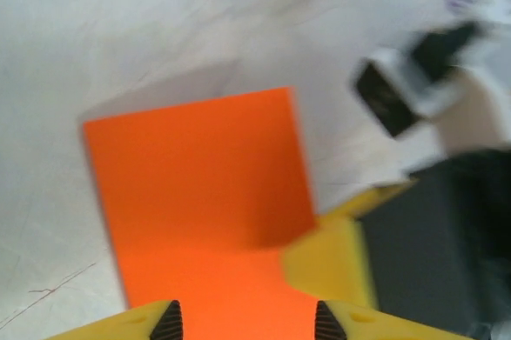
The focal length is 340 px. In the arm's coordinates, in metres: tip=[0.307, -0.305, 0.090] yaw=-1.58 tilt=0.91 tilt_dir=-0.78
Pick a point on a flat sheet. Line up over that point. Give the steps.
Flat sheet: pixel (207, 179)
Spot straight below the gripper: (129, 289)
Offset right in the image: about 0.030 m
Offset up in the image: about 0.049 m
Image right, in the arm's axes = (cos(yaw), sin(yaw)) = (cos(-1.58), sin(-1.58)) = (-0.009, -1.000)
Image up, in the arm's axes = (-sin(yaw), cos(yaw)) = (1.000, -0.009)
Move = offset right * image right + offset up * image up = 0.030 * (-0.009, -1.000) + 0.049 * (1.000, -0.009) = (0.049, -0.030) m
Target = tip + move = (0.307, -0.305) + (0.049, -0.030) = (0.356, -0.335) m
Distance to move = sqrt(0.049^2 + (-0.030)^2) = 0.057 m
Lined up before moving (within 0.02 m)? 0.057 >= 0.02, so no
